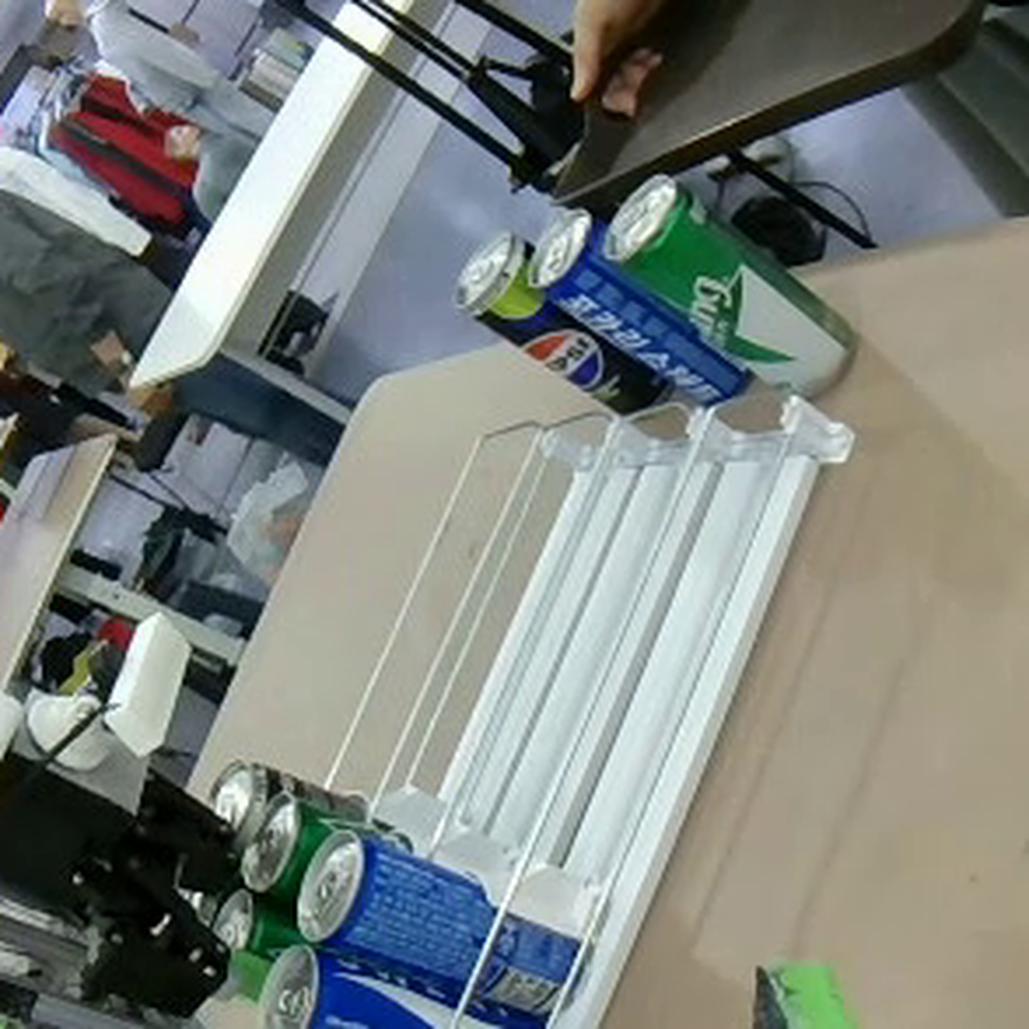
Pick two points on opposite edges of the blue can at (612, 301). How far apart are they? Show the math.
Physical size ≈ 13.6 cm
Opposite edges: (542, 231), (713, 401)
Size in pixels = √((713 − 542)² + (401 − 231)²) = 241 px
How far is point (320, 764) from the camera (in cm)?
95.5
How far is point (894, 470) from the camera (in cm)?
56.3
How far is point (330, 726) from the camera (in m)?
0.97
